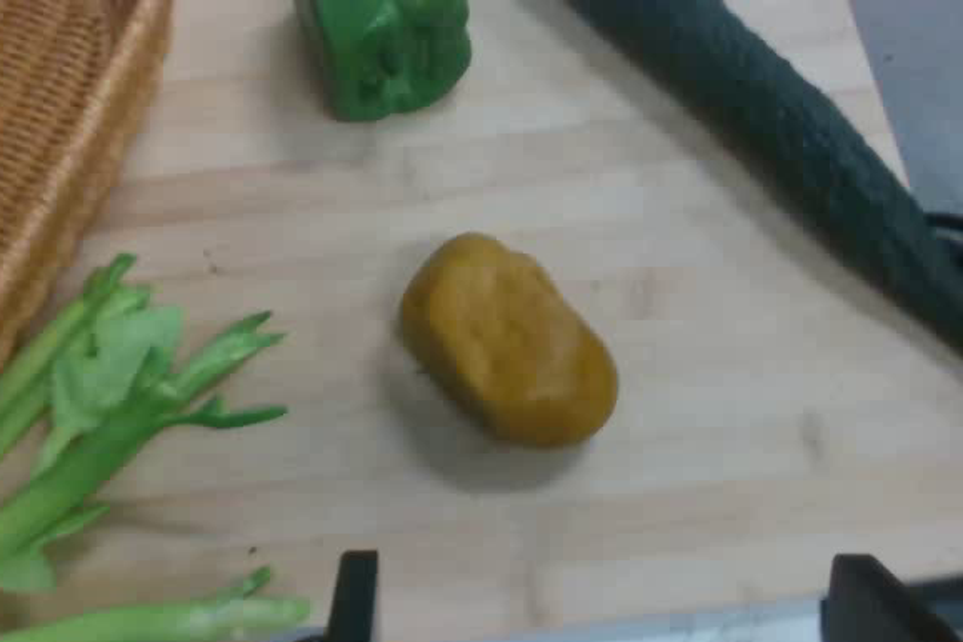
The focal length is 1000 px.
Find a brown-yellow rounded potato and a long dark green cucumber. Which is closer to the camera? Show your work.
Brown-yellow rounded potato: pixel (508, 339), depth ≈ 36.5 cm
Long dark green cucumber: pixel (795, 132), depth ≈ 41.6 cm
Comparison: 36.5 < 41.6
Answer: brown-yellow rounded potato
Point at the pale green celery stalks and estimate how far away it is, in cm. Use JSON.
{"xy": [64, 484], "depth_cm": 35.4}
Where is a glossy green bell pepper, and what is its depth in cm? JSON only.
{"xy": [385, 54], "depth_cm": 40.8}
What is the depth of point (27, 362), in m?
0.392
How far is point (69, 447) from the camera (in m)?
0.389
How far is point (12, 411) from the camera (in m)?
0.391
